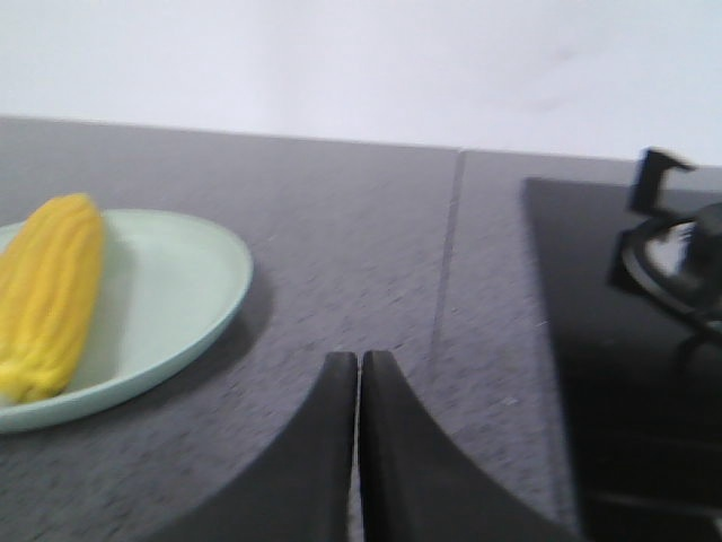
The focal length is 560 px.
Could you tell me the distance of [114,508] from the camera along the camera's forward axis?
19.8 cm

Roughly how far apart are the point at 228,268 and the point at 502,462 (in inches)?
7.24

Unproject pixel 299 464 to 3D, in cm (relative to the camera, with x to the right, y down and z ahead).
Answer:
(-0.8, 2.8, 7.5)

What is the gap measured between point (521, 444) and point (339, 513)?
0.18 meters

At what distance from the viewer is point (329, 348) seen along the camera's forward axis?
280 mm

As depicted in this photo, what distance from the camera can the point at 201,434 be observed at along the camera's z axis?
9.02 inches

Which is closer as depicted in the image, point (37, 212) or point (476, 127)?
point (37, 212)

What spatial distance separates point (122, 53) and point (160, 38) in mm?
54

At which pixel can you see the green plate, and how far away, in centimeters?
(181,282), 32.3 centimeters

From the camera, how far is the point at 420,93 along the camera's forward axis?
61.2 centimetres

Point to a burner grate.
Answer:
(678, 242)

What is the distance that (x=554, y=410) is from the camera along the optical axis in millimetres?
239

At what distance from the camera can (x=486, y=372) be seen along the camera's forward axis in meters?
0.26

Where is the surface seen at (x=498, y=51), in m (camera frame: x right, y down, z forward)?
(0.141, -0.207, 0.579)

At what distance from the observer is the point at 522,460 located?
8.49 inches

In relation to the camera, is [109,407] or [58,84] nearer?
[109,407]

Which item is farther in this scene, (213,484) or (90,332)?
(90,332)

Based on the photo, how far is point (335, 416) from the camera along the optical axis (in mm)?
89

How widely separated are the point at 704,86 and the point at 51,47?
0.72 metres
